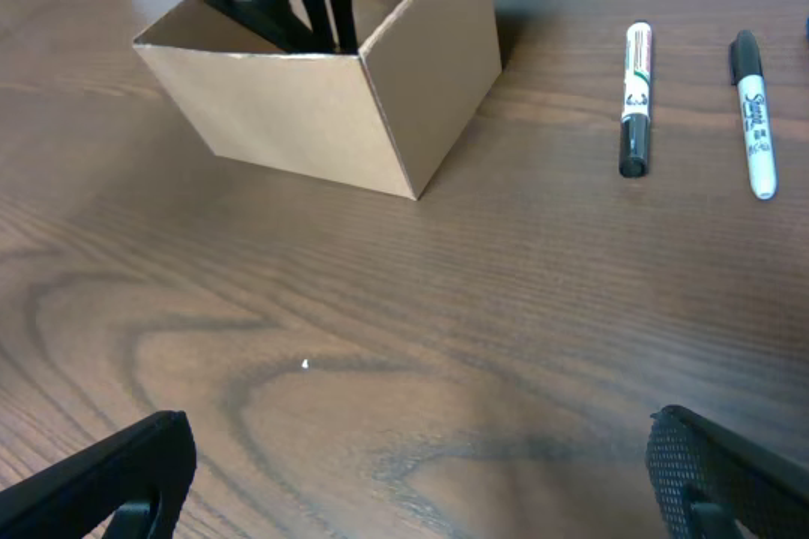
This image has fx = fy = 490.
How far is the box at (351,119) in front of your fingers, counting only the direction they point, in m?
Around 0.198 metres to go.

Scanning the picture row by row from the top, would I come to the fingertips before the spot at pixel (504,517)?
Yes.

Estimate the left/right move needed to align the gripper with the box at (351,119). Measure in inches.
1.4 inches to the left to line up with the box at (351,119).

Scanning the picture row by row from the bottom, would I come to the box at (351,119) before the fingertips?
No.

